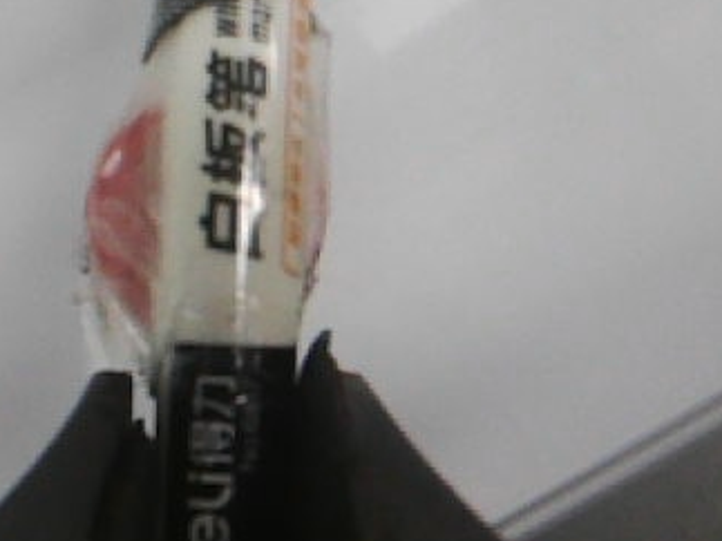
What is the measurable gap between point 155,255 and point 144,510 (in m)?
0.025

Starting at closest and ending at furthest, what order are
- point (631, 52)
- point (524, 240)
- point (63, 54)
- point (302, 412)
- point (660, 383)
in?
point (302, 412)
point (63, 54)
point (631, 52)
point (524, 240)
point (660, 383)

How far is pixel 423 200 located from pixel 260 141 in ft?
0.593

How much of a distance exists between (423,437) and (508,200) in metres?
0.094

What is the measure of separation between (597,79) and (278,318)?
0.627ft

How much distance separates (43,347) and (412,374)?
0.114m

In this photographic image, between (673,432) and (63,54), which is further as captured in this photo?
(673,432)

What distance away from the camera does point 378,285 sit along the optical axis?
302 mm

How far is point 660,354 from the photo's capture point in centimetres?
37.1

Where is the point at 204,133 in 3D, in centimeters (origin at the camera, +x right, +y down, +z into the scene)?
(-1.6, -1.4, 10.8)

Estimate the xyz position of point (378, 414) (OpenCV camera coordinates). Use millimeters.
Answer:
(2, 14, 111)

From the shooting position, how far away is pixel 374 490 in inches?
3.75

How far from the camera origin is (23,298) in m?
0.257

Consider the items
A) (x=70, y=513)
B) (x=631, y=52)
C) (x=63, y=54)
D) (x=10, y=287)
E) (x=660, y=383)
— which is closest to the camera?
(x=70, y=513)

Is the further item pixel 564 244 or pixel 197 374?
pixel 564 244

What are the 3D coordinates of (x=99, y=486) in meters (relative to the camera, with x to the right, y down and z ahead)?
(-0.023, 0.019, 0.094)

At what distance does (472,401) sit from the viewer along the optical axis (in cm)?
35.3

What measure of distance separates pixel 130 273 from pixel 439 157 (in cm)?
17.6

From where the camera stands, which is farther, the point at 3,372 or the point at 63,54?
the point at 3,372

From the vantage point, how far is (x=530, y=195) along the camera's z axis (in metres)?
0.301

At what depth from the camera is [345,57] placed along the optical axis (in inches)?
9.78

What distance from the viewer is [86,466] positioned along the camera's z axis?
98mm

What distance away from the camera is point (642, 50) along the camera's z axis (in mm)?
281
